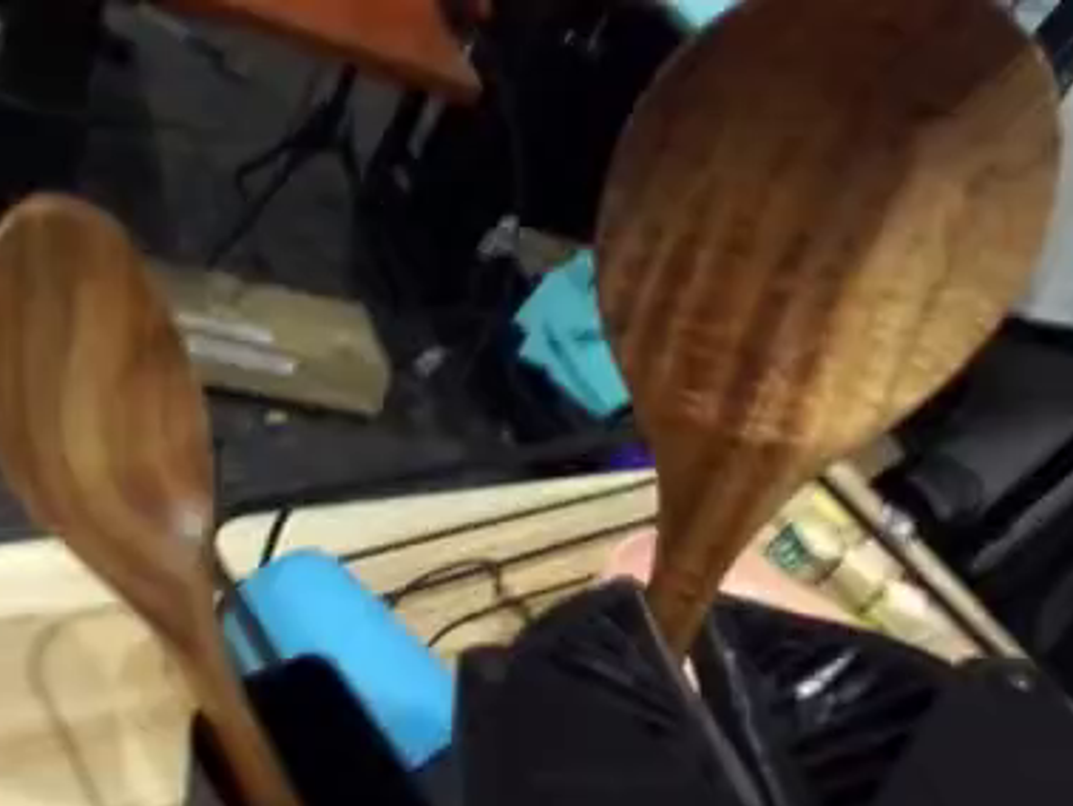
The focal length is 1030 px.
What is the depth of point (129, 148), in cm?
254.3
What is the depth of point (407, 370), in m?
2.324
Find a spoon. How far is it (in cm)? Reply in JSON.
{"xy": [833, 185], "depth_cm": 16.6}
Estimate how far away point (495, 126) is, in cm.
240.6
